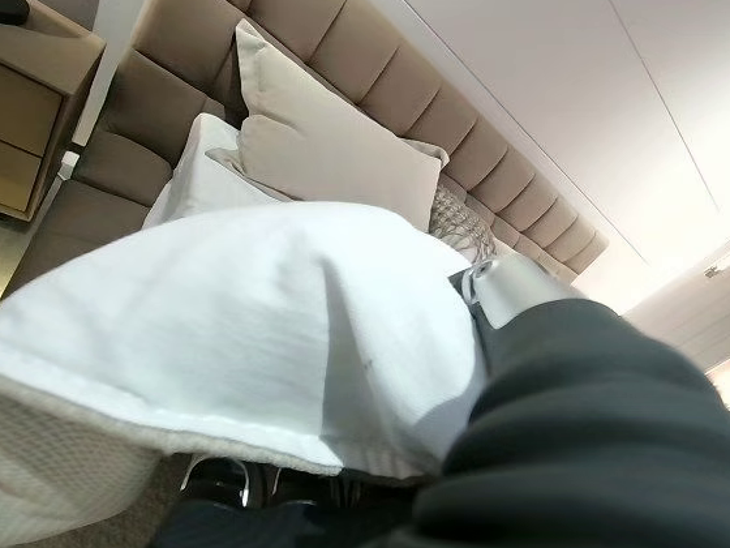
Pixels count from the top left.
distance from camera to point <26, 188> (cm):
81
viewer distance to point <421, 48> (cm):
132
farther one between point <181, 89> and point <579, 26>:
point <579, 26>
point <16, 158> camera range (cm):
77
nearer to lens (point <608, 68> / point <81, 231>):
point <81, 231>
distance point <16, 158> to point <181, 89> (cm):
40
true distance point <81, 231> to point <421, 48> (cm):
112
